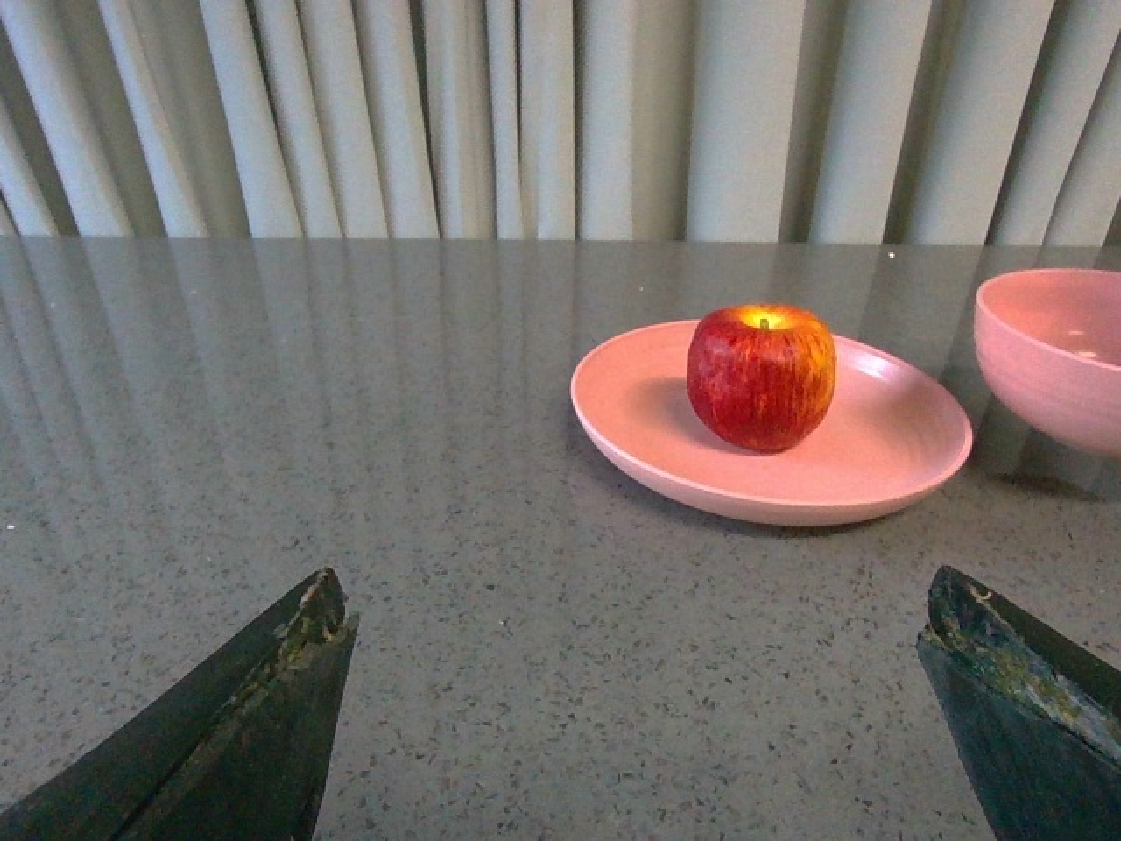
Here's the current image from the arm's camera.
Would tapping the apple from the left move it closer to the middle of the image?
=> no
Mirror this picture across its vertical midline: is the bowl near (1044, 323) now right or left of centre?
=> left
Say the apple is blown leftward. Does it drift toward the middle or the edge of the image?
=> the middle
